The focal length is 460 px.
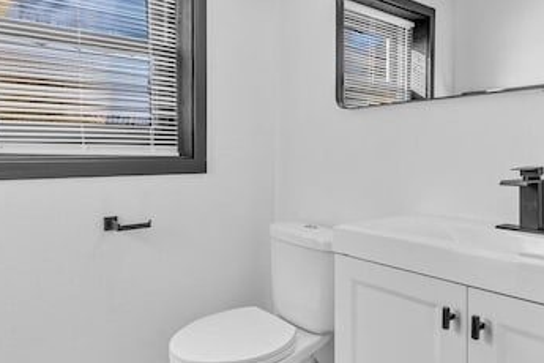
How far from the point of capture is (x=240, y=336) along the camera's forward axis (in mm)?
1657

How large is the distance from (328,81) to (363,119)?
0.83 ft

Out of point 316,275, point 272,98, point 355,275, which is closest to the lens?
point 355,275

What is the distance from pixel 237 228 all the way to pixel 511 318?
1267 mm

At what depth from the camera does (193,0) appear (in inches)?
77.6

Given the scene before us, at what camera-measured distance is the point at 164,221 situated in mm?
1925

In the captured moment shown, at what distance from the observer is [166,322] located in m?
1.97

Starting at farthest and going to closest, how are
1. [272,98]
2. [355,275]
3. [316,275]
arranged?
[272,98] → [316,275] → [355,275]

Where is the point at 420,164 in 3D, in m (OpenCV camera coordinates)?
(0.53, -0.07, 1.77)

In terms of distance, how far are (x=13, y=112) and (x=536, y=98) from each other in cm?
173

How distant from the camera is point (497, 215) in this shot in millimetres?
1572

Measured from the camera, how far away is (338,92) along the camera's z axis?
6.55 ft

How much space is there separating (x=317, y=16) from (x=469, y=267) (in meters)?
1.32

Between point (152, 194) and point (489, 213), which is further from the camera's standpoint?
point (152, 194)

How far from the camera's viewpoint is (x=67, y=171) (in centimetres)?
162

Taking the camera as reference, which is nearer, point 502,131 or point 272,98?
point 502,131

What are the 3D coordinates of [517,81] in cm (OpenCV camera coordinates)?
(73, -31, 150)

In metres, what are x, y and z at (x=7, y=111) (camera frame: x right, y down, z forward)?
(-0.98, -0.26, 1.55)

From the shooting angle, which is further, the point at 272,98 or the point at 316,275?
the point at 272,98

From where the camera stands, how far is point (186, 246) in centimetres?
201

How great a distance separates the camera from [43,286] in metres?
1.60

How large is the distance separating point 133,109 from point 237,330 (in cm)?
99

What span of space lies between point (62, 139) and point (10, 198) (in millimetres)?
305
